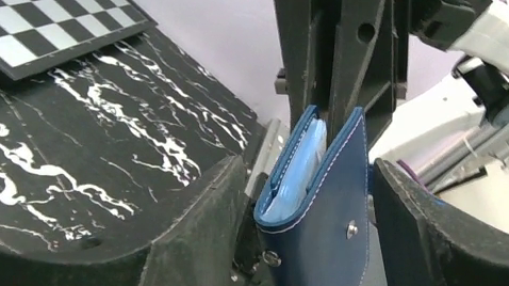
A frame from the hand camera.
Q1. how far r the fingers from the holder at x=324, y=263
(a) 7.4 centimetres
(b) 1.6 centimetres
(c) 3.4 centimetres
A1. (c)

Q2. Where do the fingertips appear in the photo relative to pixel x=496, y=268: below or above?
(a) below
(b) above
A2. (b)

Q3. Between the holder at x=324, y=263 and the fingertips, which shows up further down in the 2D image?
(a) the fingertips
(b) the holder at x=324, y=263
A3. (b)

